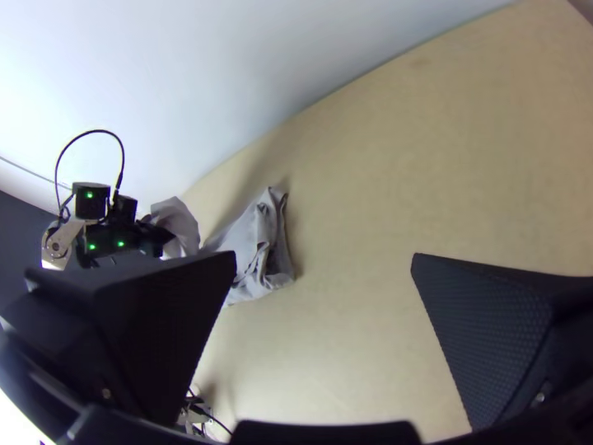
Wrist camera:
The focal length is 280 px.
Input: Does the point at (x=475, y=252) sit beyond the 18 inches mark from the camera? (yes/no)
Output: No
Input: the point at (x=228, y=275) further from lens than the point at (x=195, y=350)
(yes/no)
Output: Yes
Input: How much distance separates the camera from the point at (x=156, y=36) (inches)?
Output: About 15 inches
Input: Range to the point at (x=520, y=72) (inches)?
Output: About 10 inches
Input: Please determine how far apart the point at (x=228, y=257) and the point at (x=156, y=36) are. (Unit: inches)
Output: About 20 inches
